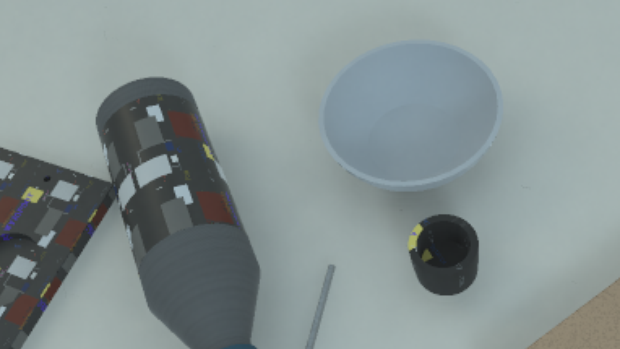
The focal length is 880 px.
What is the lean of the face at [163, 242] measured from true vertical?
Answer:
72 deg
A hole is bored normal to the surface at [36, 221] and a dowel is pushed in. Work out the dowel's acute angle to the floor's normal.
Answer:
0 deg
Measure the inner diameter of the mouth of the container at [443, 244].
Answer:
3 cm
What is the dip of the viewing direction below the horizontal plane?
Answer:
54 deg
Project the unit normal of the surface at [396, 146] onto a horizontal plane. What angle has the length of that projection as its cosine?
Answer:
90 deg
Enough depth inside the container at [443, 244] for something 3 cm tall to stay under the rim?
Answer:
no
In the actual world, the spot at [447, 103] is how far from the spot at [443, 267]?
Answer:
11 cm
